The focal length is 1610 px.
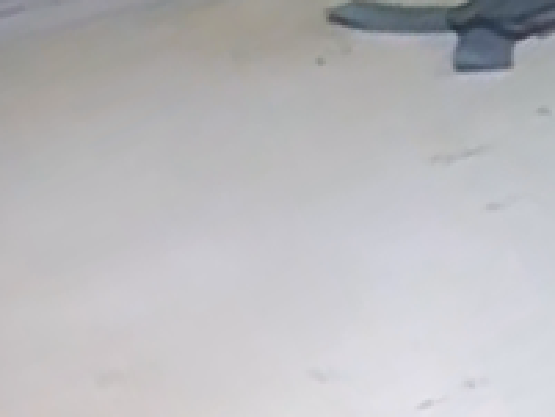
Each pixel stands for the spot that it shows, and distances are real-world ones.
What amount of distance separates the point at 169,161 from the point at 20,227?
70 mm

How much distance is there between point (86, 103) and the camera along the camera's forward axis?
0.740 metres

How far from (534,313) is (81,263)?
17.6 centimetres

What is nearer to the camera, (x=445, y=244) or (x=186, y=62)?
(x=445, y=244)

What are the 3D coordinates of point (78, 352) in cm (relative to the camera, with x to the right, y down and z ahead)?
(-7.0, 5.1, 59.5)

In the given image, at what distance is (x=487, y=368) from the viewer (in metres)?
0.577

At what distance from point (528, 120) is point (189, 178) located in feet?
0.516

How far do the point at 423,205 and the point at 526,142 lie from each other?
7.8 centimetres

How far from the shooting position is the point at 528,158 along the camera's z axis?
695 millimetres

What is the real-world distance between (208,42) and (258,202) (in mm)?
138

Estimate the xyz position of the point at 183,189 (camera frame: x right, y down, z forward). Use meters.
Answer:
(-0.038, -0.008, 0.676)

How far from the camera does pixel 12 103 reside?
735 millimetres

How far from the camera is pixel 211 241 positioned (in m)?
0.640

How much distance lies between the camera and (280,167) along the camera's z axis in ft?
2.246

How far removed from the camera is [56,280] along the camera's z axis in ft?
2.066

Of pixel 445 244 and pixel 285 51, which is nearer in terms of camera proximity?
pixel 445 244

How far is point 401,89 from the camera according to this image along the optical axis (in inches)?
29.20

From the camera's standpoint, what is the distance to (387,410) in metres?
0.562

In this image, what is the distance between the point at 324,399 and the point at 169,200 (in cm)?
13.8

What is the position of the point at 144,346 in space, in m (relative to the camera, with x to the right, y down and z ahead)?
(-0.047, 0.049, 0.591)
